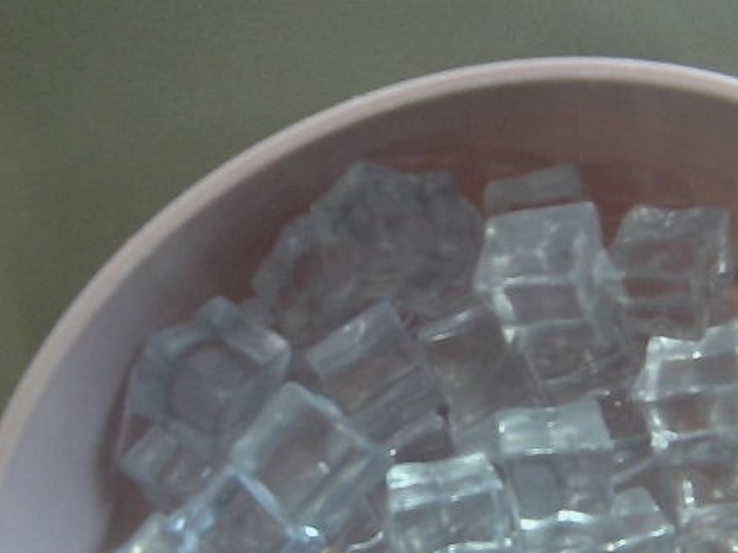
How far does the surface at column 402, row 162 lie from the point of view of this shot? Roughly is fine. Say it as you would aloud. Fifteen centimetres
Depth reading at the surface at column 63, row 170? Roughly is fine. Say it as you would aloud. Twenty-one centimetres
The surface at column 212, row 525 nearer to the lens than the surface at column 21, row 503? No
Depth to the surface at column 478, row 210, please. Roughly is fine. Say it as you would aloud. Sixteen centimetres
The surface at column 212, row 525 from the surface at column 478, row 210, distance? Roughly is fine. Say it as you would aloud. Eight centimetres
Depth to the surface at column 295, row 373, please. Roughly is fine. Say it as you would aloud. Seventeen centimetres
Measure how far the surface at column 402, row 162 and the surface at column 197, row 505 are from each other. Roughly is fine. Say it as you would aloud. Eight centimetres
